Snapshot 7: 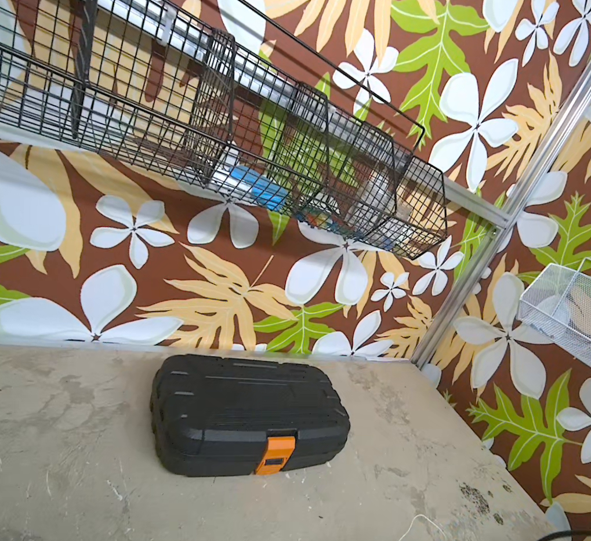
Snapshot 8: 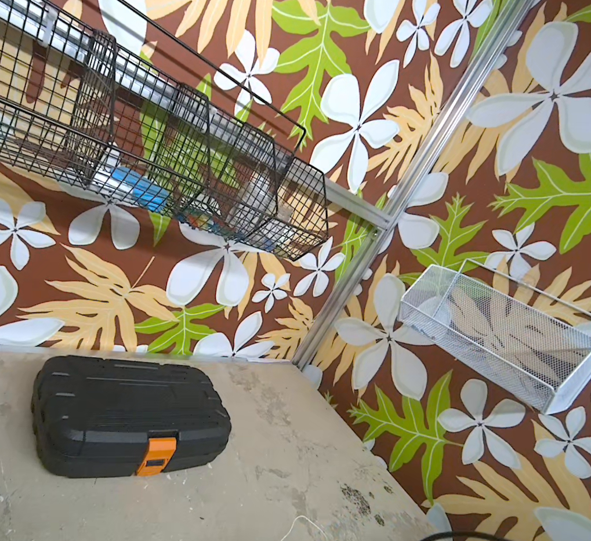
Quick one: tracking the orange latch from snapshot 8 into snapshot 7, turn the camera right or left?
Right

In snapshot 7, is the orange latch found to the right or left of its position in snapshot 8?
Right

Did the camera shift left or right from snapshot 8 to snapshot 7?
Left

